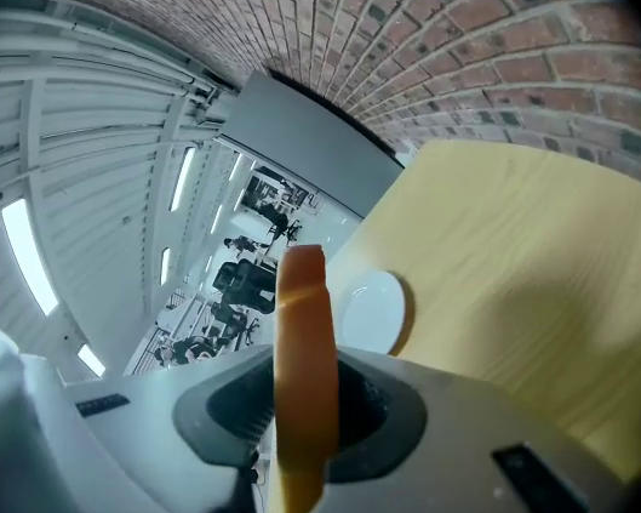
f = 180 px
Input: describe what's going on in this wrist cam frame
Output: A tilted wide-angle view from a gripper shows an upright orange piece in front of its jaws, with a pale wooden table and a white round dish to the right. Behind it is a bright workspace with black office chairs, strip lights and a white ceiling. A brick wall runs along the top.
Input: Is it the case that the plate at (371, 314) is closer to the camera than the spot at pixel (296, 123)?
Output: yes
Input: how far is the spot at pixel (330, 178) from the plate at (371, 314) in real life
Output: about 1.25 metres
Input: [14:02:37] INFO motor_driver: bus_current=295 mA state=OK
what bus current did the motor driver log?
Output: The motor driver logged a bus current of 295 mA.
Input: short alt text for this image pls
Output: Gripper with orange piece in a brick-walled office
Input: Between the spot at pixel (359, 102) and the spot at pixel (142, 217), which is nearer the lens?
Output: the spot at pixel (359, 102)
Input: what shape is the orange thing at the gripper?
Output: It's a long, narrow strip with a blunt top end.
